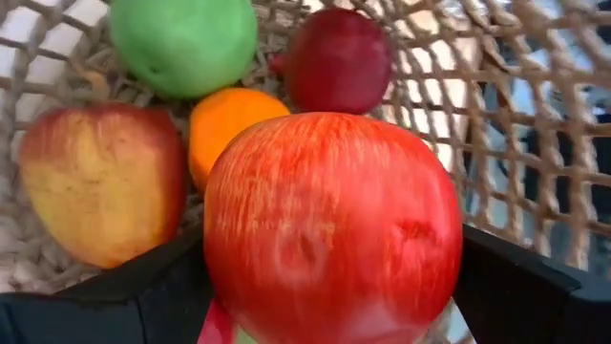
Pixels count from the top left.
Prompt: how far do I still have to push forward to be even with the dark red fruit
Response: Roughly 121 mm

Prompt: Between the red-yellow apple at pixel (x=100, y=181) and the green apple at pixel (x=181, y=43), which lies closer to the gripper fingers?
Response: The red-yellow apple

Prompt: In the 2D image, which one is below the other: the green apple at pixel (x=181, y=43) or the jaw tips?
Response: The jaw tips

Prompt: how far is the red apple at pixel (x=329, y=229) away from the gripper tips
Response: Roughly 42 mm

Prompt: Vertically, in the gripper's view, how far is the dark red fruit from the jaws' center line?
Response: 52 mm up

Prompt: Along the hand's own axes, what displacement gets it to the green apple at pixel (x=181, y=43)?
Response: 74 mm left, 63 mm up, 80 mm forward

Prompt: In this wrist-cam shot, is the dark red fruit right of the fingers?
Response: Yes

